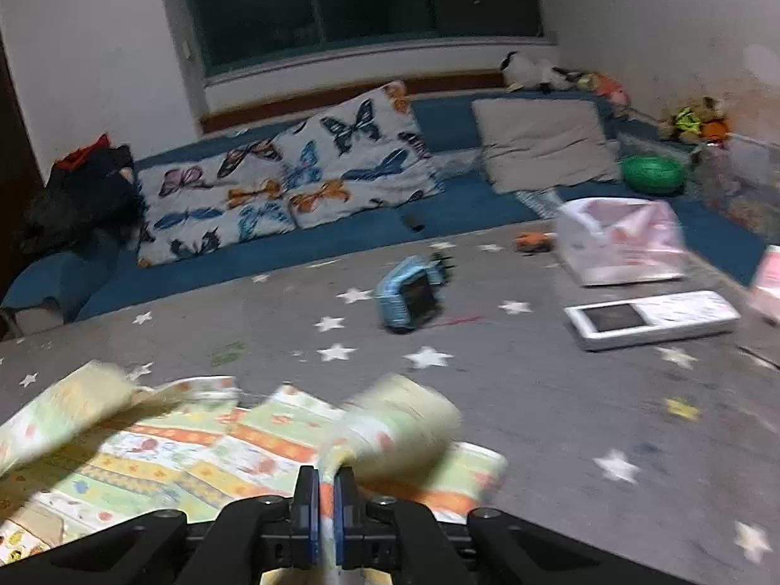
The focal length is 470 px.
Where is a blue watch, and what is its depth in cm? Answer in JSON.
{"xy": [408, 299], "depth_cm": 35.7}
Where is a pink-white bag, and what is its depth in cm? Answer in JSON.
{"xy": [618, 239], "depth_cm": 34.6}
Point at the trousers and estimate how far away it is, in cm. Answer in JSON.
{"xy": [171, 464], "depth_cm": 28.2}
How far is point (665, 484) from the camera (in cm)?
19.8
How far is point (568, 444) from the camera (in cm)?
24.0
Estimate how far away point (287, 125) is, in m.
1.732
